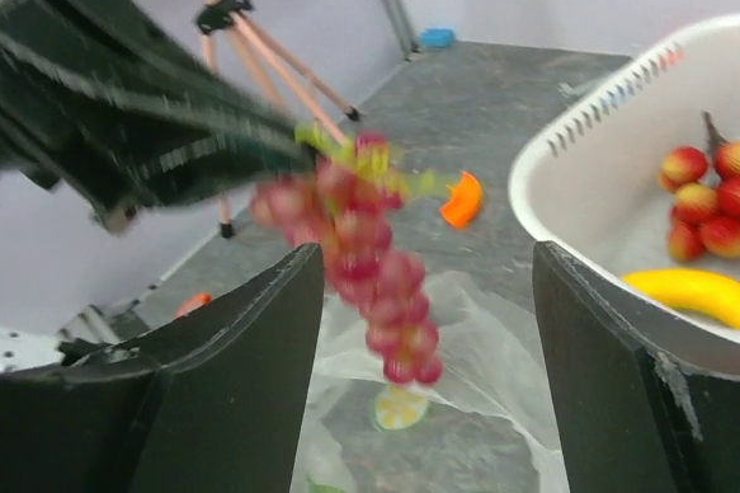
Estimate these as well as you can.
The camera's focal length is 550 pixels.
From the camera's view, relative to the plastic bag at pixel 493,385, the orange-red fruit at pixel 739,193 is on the right.
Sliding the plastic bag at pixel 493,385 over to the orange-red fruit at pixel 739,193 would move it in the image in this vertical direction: up.
